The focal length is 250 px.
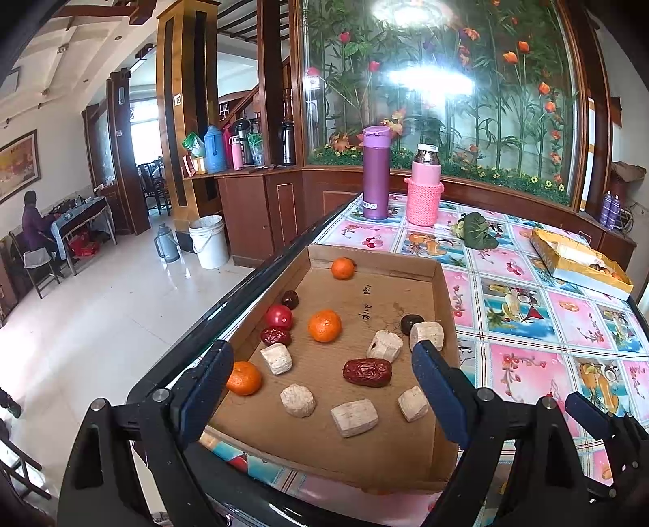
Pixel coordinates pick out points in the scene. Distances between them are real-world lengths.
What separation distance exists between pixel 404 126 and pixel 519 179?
0.755m

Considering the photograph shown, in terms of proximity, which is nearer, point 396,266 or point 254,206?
point 396,266

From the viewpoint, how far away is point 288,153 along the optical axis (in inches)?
60.43

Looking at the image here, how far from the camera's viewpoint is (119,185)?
2422 mm

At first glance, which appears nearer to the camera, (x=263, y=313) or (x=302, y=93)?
(x=263, y=313)

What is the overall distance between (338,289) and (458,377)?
0.271m

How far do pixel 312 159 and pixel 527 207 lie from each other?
53.26 inches

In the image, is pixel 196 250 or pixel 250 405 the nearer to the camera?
pixel 250 405

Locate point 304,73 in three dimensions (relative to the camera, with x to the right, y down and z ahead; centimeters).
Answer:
(-11.3, -123.1, 117.4)

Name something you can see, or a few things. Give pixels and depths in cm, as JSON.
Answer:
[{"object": "shallow cardboard tray", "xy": [377, 266], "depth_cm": 36.8}, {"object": "larger wrinkled date", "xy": [367, 372], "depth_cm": 20.3}, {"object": "small red tomato", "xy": [279, 316], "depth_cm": 26.8}]

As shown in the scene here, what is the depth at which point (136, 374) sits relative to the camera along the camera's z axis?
100.3cm

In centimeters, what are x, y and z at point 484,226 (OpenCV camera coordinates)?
(34.6, -10.1, 44.8)

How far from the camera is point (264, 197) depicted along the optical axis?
1501 mm

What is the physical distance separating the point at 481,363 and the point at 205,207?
219.6 cm

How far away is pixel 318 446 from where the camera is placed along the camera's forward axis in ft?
0.541

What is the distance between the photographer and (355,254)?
1.223ft

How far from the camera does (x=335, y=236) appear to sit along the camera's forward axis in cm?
50.2

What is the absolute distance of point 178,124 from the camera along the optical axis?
150.4 cm
